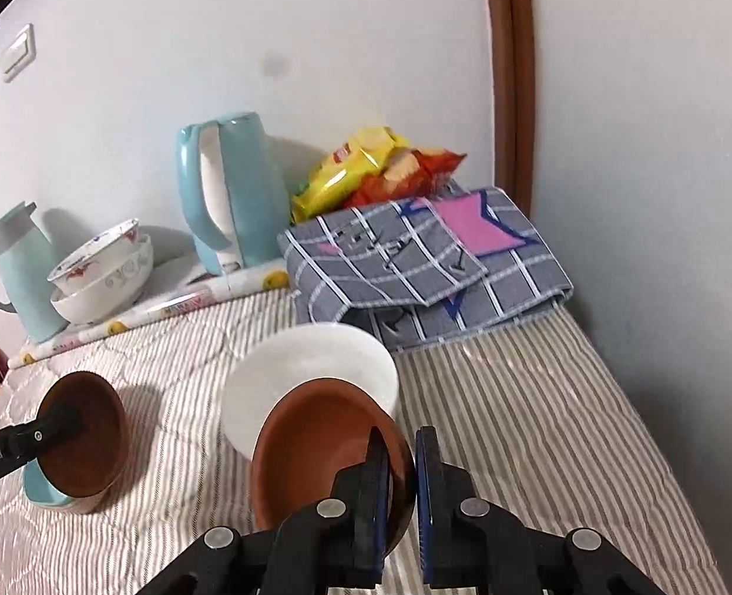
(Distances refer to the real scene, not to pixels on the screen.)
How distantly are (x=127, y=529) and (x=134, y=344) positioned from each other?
0.831ft

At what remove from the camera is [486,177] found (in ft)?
1.993

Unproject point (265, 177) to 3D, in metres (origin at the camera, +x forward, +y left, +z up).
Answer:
(0.434, 0.129, 0.154)

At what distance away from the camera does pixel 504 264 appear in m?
0.344

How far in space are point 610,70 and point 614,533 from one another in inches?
18.08

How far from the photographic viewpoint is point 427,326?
1.093ft

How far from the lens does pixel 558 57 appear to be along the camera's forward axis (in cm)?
37.2

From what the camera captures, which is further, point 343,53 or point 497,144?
point 497,144

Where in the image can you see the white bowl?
(314, 374)

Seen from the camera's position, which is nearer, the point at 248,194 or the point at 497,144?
the point at 248,194

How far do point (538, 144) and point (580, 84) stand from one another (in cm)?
15.6

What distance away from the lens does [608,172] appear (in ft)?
1.166

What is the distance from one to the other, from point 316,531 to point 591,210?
1.630 ft

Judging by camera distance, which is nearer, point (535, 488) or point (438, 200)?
point (535, 488)

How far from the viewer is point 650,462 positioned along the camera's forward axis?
188mm

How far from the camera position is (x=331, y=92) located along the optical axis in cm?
49.4

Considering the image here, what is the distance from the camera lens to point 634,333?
36.2 cm

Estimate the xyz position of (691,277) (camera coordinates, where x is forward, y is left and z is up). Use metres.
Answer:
(0.252, -0.318, 0.034)
